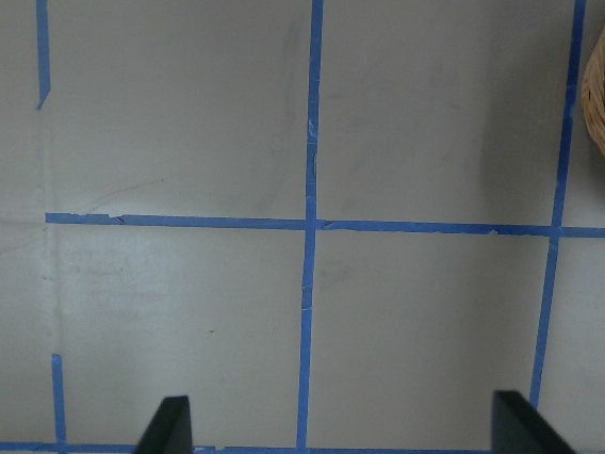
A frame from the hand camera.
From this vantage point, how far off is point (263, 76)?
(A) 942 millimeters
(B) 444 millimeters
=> (B)
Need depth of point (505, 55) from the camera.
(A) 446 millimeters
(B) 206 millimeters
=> (A)
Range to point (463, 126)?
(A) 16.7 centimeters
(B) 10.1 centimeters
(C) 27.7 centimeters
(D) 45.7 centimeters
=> (D)
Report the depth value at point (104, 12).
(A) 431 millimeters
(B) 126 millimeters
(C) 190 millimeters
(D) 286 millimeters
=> (A)
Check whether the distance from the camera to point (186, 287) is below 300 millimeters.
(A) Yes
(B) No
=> (B)
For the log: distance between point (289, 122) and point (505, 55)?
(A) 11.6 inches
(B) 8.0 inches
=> (B)
